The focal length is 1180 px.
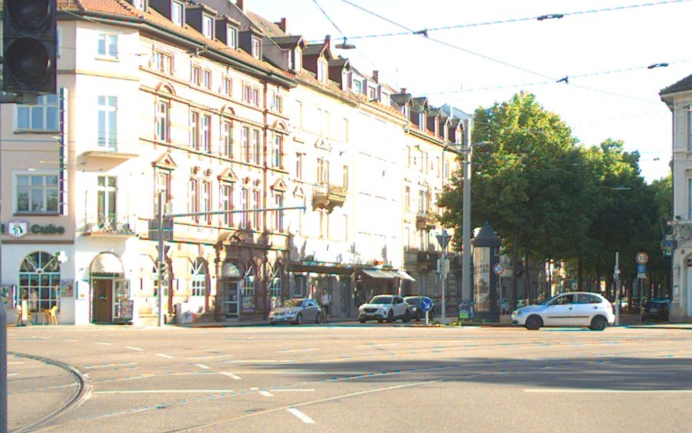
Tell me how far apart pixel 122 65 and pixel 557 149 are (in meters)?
25.3

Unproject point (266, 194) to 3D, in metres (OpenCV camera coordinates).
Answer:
(-4.88, -1.29, 74.53)

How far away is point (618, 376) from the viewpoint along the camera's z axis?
61.6 feet

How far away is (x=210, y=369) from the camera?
68.8 feet

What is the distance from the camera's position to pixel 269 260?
7431cm

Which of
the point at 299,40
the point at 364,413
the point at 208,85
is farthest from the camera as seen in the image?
the point at 299,40

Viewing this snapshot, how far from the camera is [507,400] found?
15.0 m

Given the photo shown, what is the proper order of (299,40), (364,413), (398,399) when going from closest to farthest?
(364,413) < (398,399) < (299,40)

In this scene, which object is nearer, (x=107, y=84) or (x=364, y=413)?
(x=364, y=413)

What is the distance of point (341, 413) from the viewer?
13324 millimetres

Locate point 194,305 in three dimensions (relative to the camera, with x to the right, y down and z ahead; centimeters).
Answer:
(-813, 458, 6462)

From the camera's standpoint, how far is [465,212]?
6152 cm

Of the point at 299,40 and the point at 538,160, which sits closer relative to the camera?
the point at 538,160

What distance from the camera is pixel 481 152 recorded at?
6976 centimetres

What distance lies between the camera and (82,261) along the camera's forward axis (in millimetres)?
58863

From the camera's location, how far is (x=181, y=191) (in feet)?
212

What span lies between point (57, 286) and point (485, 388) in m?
45.4

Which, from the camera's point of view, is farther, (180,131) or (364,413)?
(180,131)

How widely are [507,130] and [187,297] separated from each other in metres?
20.2

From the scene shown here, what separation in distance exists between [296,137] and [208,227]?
42.8 ft

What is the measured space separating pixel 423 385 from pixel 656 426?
5268 millimetres

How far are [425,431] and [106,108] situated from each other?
50.4 m

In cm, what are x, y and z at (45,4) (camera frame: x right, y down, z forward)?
(-155, -104, 639)
